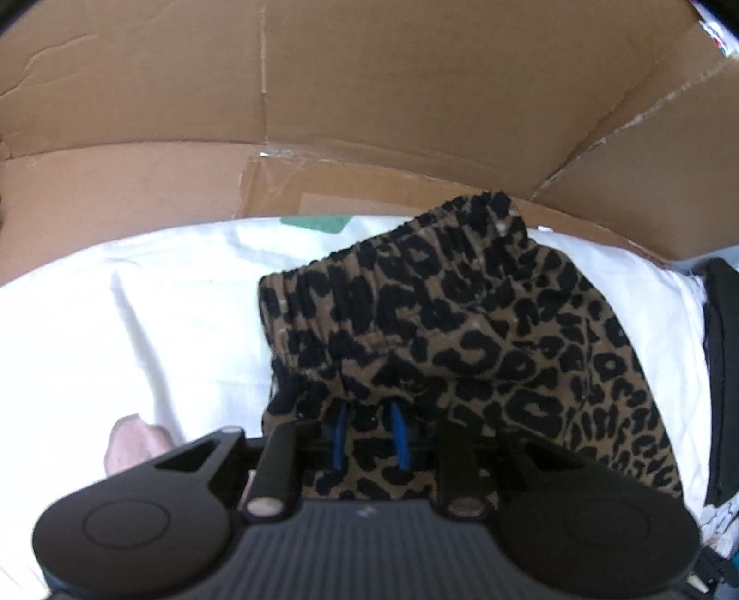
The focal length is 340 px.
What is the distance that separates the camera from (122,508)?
4.5 cm

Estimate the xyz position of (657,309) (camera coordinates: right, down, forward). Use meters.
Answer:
(0.236, -0.004, 0.207)

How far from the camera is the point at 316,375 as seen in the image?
5.44 inches

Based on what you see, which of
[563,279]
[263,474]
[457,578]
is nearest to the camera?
[457,578]

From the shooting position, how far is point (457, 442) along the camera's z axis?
3.26 inches

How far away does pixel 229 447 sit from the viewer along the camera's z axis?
76 mm

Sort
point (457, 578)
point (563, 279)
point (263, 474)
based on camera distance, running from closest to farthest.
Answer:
point (457, 578) → point (263, 474) → point (563, 279)

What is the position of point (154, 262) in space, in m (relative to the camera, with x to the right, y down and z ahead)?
(-0.111, -0.026, 0.146)

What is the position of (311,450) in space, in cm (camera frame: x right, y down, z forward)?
(-1.7, 3.7, 8.7)

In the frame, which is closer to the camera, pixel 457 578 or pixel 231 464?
pixel 457 578

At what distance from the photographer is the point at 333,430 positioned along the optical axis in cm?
9.9

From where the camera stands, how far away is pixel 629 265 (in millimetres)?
211

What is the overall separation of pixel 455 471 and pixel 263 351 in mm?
105

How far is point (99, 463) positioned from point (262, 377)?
10.5 cm

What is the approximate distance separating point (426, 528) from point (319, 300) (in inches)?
4.36

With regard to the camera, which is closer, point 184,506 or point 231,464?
point 184,506

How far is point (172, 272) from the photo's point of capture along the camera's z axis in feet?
0.481

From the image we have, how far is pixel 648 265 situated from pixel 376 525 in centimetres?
29.5

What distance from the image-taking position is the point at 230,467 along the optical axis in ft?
0.236

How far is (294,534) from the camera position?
47 mm

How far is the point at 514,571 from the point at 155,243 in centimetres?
19.2

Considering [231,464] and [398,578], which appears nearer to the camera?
[398,578]
